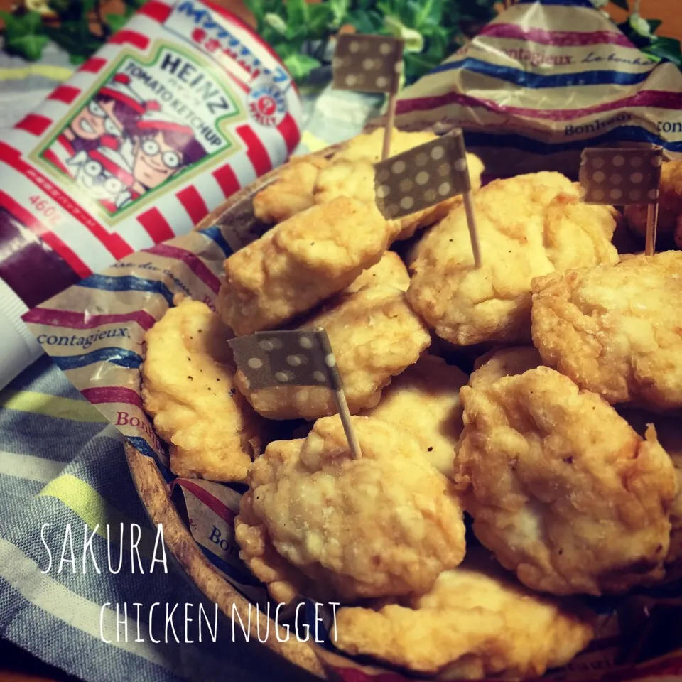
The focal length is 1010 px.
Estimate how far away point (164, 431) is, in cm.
31.1
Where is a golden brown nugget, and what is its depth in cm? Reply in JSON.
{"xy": [351, 514], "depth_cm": 26.1}
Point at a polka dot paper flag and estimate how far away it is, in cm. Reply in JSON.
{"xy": [294, 366], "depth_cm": 26.4}
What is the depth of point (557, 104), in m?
0.38
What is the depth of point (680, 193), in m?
0.32
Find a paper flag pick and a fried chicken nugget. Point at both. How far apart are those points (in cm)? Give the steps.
Paper flag pick: pixel (427, 182), depth ≈ 28.7 cm
Fried chicken nugget: pixel (469, 626), depth ≈ 24.8 cm
Difference across the image ≈ 11.5 cm
Depth difference = 28.7 − 24.8 = 3.9 cm
Straight-line distance = √(difference across the image² + depth difference²) = √(11.5² + 3.9²) = 12.1 cm
